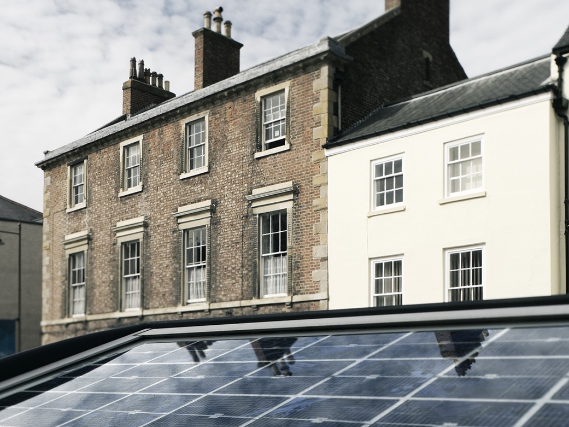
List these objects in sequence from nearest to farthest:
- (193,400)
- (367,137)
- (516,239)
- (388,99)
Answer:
(193,400), (516,239), (367,137), (388,99)

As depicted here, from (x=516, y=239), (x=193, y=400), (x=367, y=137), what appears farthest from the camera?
(x=367, y=137)

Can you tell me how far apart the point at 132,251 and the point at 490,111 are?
15.8 m

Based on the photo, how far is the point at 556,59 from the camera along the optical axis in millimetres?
17696

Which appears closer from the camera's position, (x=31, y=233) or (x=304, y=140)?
(x=304, y=140)

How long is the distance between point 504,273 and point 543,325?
15071 millimetres

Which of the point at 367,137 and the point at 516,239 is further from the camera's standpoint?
the point at 367,137

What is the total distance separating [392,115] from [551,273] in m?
7.49

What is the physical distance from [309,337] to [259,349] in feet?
0.97

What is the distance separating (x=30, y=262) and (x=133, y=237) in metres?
19.0

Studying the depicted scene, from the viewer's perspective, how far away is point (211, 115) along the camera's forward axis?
1023 inches

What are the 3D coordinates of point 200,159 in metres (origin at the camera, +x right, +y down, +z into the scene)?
(-2.86, -1.84, 26.52)

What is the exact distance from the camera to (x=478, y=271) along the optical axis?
18.3m

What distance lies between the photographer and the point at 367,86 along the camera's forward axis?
2385cm

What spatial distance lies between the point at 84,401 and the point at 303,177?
18.6m

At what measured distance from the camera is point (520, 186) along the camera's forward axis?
17.6 m

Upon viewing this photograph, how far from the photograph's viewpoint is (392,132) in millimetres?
20316

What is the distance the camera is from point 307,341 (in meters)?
3.98

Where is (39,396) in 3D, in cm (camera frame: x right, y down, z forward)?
(-137, 103, 439)

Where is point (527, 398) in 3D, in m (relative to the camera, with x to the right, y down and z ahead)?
(0.83, 0.63, 2.59)

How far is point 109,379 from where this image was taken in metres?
4.40

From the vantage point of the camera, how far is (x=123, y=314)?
28.6m

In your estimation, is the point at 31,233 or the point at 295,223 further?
the point at 31,233
